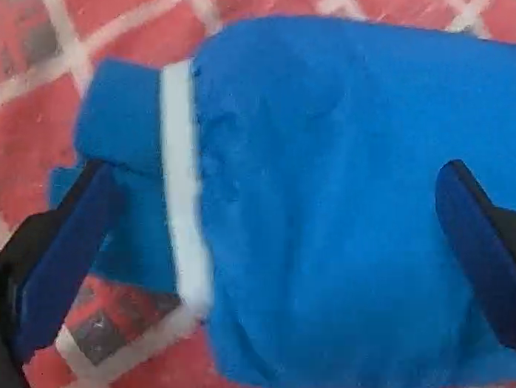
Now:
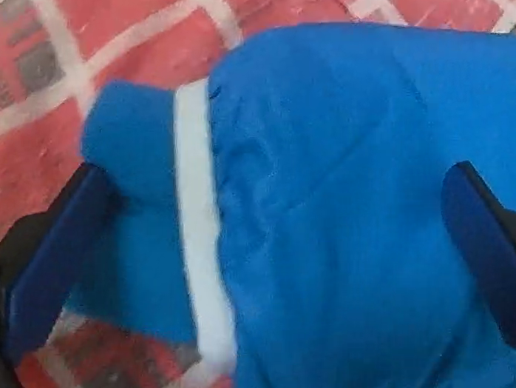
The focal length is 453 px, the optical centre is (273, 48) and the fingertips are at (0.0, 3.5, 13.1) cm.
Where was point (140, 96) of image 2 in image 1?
[132, 74]
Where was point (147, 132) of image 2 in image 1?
[137, 106]
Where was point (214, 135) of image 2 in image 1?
[196, 108]
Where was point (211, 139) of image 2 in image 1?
[193, 112]
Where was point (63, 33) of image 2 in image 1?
[63, 16]
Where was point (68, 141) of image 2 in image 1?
[66, 109]
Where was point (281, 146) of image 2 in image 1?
[252, 119]
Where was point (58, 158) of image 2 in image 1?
[55, 124]
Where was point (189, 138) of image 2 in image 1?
[174, 111]
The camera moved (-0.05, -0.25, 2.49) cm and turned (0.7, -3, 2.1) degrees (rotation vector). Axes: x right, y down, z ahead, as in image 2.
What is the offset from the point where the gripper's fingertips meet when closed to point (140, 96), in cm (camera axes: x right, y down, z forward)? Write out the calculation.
In image 1: (132, 74)
Lens distortion: too large to triangulate
Depth by eye ≈ 14.3 cm
Right of the camera = (x - centre x) * depth / focal length = (140 - 273) * 14.3 / 453 = -4.2 cm
Down from the camera = (y - centre y) * depth / focal length = (96 - 48) * 14.3 / 453 = 1.5 cm
From the fingertips = (right, down, depth) - fingertips = (-4.2, 1.5, 14.3) - (0.0, 3.5, 13.1) = (-4.2, -2.0, 1.2) cm
Is that point where the fingertips would close? no
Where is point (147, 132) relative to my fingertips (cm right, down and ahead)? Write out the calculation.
In image 1: (137, 106)
Lens distortion: small
Corrected for the turn = (137, 106) rotated by (-0.7, 3, -2.1) degrees = (165, 115)
Parallax in x = 165 - 147 = 18 px
Pixels from centre = 165 - 273 = -108 px
Depth = (focal length * move right - pixels from centre * move ahead) / parallax = (453 * (-0.05) - (-108) * 2.49) / 18 = (-22.65 - (-268.92)) / 18 = 246.27 / 18 = 13.7 cm
Right of the camera = (x - centre x) * depth / focal length = (147 - 273) * 13.7 / 453 = -3.8 cm
Down from the camera = (y - centre y) * depth / focal length = (132 - 48) * 13.7 / 453 = 2.5 cm
From the fingertips = (right, down, depth) - fingertips = (-3.8, 2.5, 13.7) - (0.0, 3.5, 13.1) = (-3.8, -1.0, 0.6) cm
Is that point where the fingertips would close? maybe
